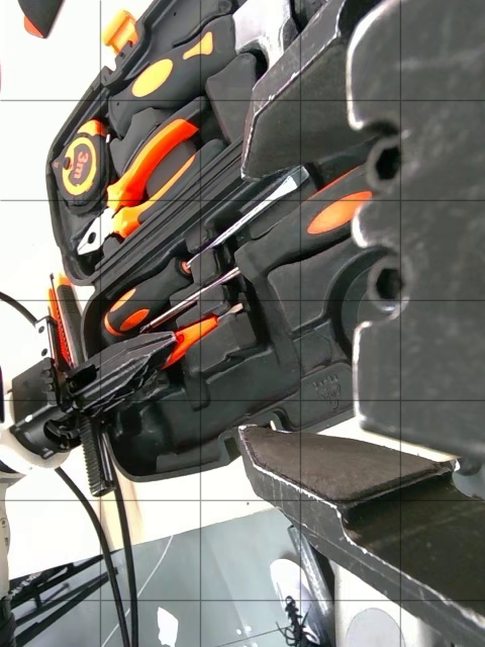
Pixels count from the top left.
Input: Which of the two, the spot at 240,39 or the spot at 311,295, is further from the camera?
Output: Of the spot at 240,39 and the spot at 311,295, the one sitting further away is the spot at 240,39.
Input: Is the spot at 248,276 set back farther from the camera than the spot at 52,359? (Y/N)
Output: N.
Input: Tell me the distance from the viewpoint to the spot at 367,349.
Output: The spot at 367,349 appears at a camera distance of 2.0 inches.
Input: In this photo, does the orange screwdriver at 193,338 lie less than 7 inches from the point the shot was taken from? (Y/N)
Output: N.
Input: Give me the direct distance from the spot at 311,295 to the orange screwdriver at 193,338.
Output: The actual distance between the spot at 311,295 and the orange screwdriver at 193,338 is close to 3.2 inches.
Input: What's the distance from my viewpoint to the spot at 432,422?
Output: The depth of the spot at 432,422 is 1.7 inches.
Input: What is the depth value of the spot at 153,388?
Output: The spot at 153,388 appears at a camera distance of 10.3 inches.
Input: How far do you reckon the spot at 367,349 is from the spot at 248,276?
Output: The real-world distance between the spot at 367,349 and the spot at 248,276 is approximately 6.7 inches.
